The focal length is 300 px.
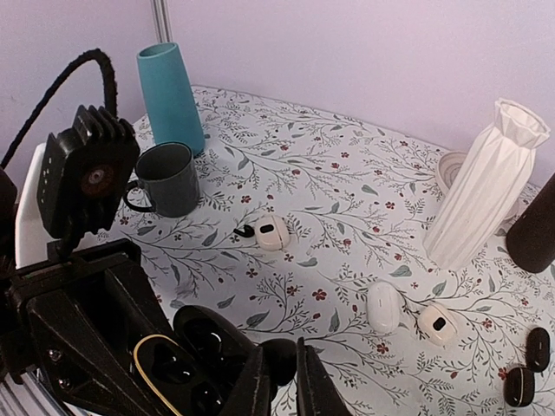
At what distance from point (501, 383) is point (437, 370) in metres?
0.101

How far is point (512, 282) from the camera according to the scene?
0.350 metres

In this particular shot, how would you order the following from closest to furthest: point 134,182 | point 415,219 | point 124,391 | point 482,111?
point 124,391 → point 134,182 → point 415,219 → point 482,111

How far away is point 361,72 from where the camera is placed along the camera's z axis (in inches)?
22.17

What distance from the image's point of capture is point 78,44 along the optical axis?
487 millimetres

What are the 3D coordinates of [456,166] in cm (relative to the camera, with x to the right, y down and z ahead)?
(35.5, -7.9, 51.6)

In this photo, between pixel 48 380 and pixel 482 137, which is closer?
pixel 48 380

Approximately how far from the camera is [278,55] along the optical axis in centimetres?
62.2

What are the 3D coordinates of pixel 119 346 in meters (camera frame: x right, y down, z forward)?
(-0.087, 0.076, 0.132)

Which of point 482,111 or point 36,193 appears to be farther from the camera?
point 482,111

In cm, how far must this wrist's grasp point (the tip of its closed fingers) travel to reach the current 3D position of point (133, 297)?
7.8

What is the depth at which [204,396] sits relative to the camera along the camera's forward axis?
3.71 inches

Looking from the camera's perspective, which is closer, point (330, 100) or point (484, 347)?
point (484, 347)

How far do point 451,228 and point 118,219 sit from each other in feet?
1.648

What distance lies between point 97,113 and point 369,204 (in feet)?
1.409

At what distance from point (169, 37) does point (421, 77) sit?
2.154ft

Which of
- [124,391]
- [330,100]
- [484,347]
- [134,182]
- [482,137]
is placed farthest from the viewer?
[330,100]

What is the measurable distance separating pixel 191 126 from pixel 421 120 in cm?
47.2

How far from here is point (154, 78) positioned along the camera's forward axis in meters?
0.413

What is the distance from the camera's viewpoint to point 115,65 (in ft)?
1.988

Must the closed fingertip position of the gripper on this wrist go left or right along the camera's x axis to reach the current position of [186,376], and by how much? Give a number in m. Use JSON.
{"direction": "left", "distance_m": 0.037}

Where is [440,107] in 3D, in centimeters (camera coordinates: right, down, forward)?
(33.4, -20.4, 52.8)

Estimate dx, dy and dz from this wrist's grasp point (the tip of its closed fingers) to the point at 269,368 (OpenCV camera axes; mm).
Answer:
(-4, -5, -15)

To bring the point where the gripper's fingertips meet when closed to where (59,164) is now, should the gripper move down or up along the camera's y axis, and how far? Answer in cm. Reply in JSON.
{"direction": "up", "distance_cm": 6.7}

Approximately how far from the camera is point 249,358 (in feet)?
0.269

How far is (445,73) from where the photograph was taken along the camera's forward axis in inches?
18.68

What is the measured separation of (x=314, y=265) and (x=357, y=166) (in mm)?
226
